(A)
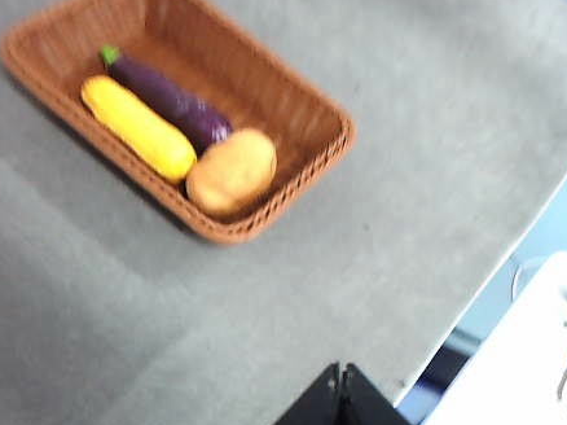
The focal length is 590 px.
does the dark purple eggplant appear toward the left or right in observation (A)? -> Left.
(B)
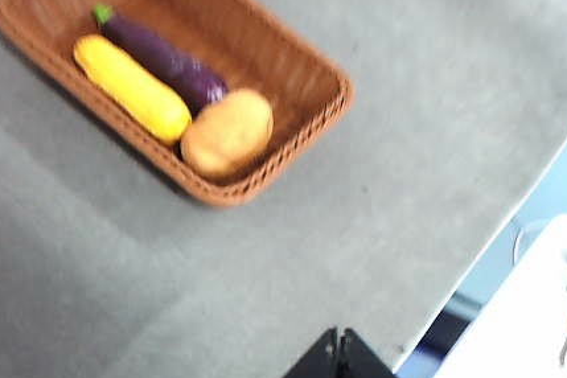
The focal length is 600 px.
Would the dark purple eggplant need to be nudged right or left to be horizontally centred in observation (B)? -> Right.
